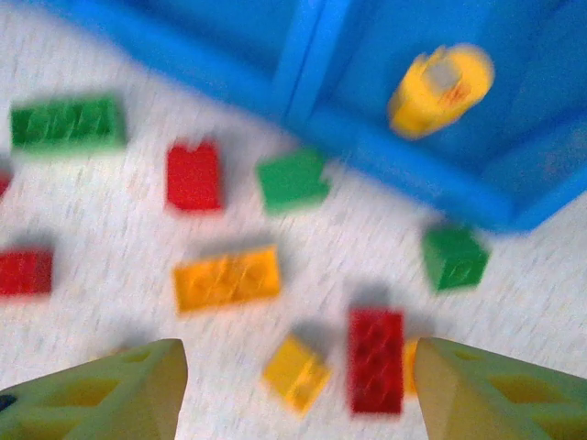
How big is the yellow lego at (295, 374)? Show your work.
Real size ≈ 3.5 cm
Edges: (273, 357), (319, 392)
Size in pixels = √((319 − 273)² + (392 − 357)²) = 58 px
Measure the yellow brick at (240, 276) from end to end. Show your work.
Real size ≈ 6.3 cm
Edges: (175, 288), (278, 270)
Size in pixels = √((278 − 175)² + (288 − 270)²) = 105 px
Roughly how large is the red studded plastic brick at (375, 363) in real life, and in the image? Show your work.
Real size ≈ 6.1 cm
Edges: (375, 309), (375, 412)
Size in pixels = 412 − 309 = 103 px
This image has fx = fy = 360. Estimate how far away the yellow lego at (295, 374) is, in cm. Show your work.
Distance = focal length × real size / size in pixels = 360 × 3.5 / 58 = 21.7 cm
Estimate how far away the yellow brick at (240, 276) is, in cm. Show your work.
Distance = focal length × real size / size in pixels = 360 × 6.3 / 105 = 21.6 cm
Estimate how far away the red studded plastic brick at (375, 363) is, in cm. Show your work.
Distance = focal length × real size / size in pixels = 360 × 6.1 / 103 = 21.3 cm
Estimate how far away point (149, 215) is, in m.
0.24
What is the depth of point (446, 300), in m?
0.25
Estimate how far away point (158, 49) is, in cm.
21.0
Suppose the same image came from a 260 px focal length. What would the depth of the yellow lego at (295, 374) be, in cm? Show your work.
Distance = focal length × real size / size in pixels = 260 × 3.5 / 58 = 15.7 cm
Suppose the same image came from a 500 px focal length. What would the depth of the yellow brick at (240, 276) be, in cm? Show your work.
Distance = focal length × real size / size in pixels = 500 × 6.3 / 105 = 30.0 cm
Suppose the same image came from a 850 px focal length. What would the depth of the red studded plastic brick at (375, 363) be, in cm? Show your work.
Distance = focal length × real size / size in pixels = 850 × 6.1 / 103 = 50.3 cm
